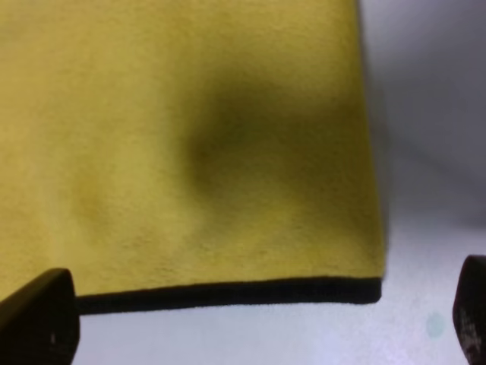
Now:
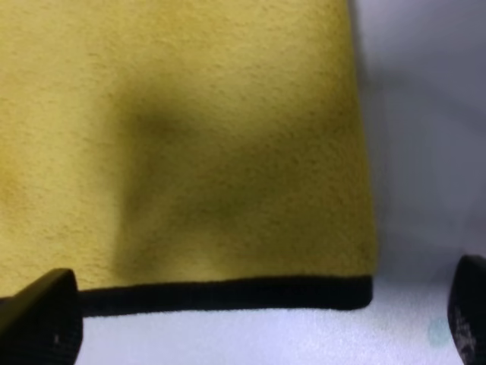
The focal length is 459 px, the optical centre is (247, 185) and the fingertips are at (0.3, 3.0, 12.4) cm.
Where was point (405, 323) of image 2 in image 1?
[409, 318]
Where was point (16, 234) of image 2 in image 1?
[99, 244]
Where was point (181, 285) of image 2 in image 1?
[231, 284]
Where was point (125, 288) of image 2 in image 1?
[186, 287]
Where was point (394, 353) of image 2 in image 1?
[400, 343]
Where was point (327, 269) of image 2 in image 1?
[346, 272]
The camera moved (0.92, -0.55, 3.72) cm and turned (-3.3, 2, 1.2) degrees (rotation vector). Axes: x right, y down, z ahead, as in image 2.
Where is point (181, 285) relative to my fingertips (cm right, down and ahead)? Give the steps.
In image 1: (231, 284)
Lens distortion: small
With the camera's turn undone = (231, 284) rotated by (3.3, -2, -1.2) degrees = (217, 257)
Disparity in x = 217 - 181 = 36 px
Pixels from centre = 217 - 247 = -30 px
Depth = (focal length * move right - pixels from centre * move ahead) / disparity = (459 * 0.92 - (-30) * 3.72) / 36 = (422.28 - (-111.6)) / 36 = 533.88 / 36 = 14.8 cm
Right of the camera = (x - centre x) * depth / focal length = (181 - 247) * 14.8 / 459 = -2.1 cm
Down from the camera = (y - centre y) * depth / focal length = (285 - 185) * 14.8 / 459 = 3.2 cm
From the fingertips = (right, down, depth) - fingertips = (-2.1, 3.2, 14.8) - (0.3, 3.0, 12.4) = (-2.4, 0.2, 2.4) cm
Would closing now pinch that exact spot? no
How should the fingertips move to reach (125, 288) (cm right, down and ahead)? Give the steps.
In image 1: (186, 287)
Lens distortion: small
With the camera's turn undone = (186, 287) rotated by (3.3, -2, -1.2) degrees = (172, 261)
Disparity in x = 172 - 125 = 47 px
Pixels from centre = 172 - 247 = -75 px
Depth = (focal length * move right - pixels from centre * move ahead) / disparity = (459 * 0.92 - (-75) * 3.72) / 47 = (422.28 - (-279)) / 47 = 701.28 / 47 = 14.9 cm
Right of the camera = (x - centre x) * depth / focal length = (125 - 247) * 14.9 / 459 = -4.0 cm
Down from the camera = (y - centre y) * depth / focal length = (288 - 185) * 14.9 / 459 = 3.3 cm
From the fingertips = (right, down, depth) - fingertips = (-4.0, 3.3, 14.9) - (0.3, 3.0, 12.4) = (-4.3, 0.3, 2.5) cm
Would closing now pinch that exact spot? no
